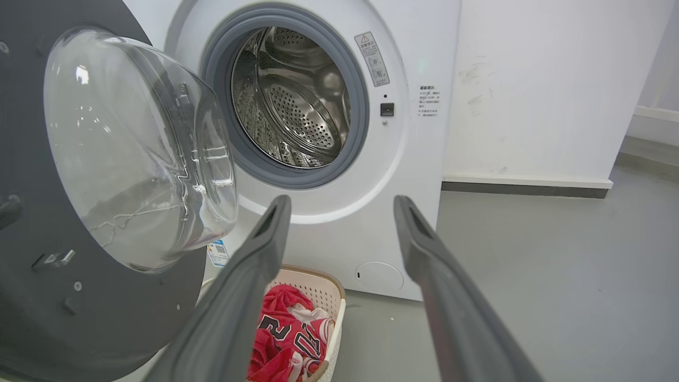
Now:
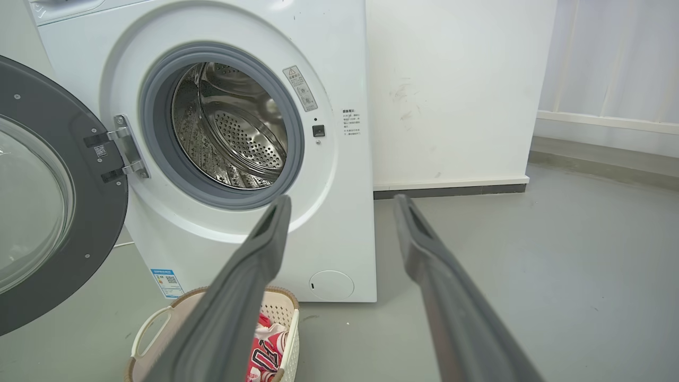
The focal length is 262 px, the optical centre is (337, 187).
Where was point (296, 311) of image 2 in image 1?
[343, 300]
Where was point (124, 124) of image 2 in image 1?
[185, 92]
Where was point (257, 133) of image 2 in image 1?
[310, 110]
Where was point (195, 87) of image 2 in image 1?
[253, 58]
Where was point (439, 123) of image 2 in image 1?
[513, 110]
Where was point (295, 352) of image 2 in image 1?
[337, 343]
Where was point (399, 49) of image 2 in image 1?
[476, 22]
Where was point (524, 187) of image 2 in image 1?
[605, 192]
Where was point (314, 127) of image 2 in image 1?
[382, 105]
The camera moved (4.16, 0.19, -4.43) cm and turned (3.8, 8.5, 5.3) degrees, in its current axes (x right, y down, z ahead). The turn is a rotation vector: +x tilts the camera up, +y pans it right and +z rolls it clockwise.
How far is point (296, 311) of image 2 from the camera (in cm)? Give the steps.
Same point in image 1: (343, 300)
Lens distortion: small
With the camera's turn undone = (343, 300) rotated by (-3.8, -8.5, -5.3) degrees = (315, 323)
Parallax in x = 315 - 296 = 19 px
Pixels from centre = 315 - 337 = -22 px
Depth = (focal length · move right - pixels from centre · move ahead) / parallax = (262 · 4.16 - (-22) · (-4.43)) / 19 = (1089.92 - 97.46) / 19 = 992.46 / 19 = 52.2 cm
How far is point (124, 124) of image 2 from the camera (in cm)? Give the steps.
Same point in image 1: (185, 92)
Lens distortion: small
With the camera's turn undone = (185, 92) rotated by (-3.8, -8.5, -5.3) degrees = (123, 120)
Parallax in y = 120 - 124 = -4 px, too small to triangulate
Depth ≈ 53.1 cm
